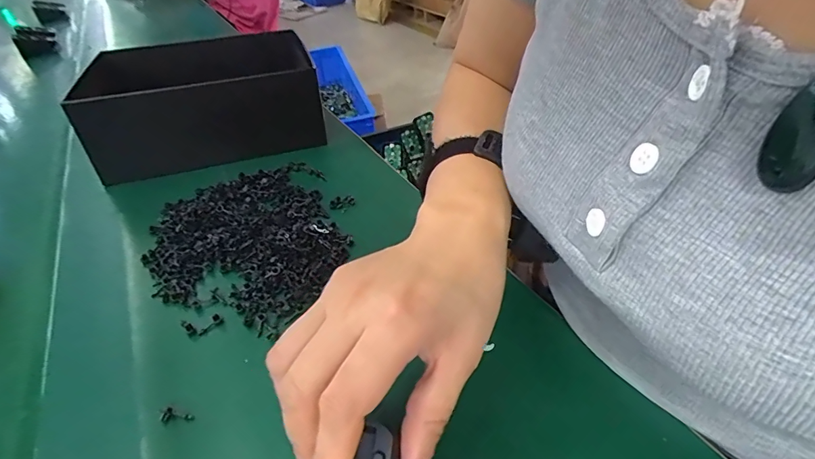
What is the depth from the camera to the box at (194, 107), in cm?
50.7
